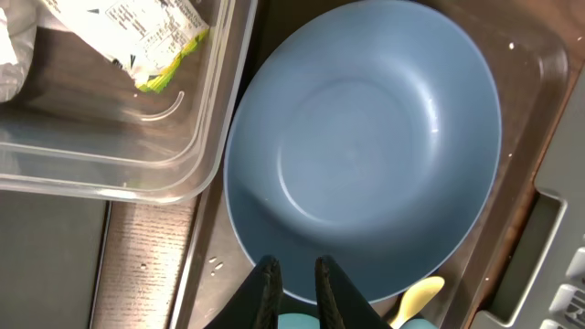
- How far are the pincers' tips from the pale yellow spoon? No need to be exact. Tell me briefly.
- roughly 247 mm
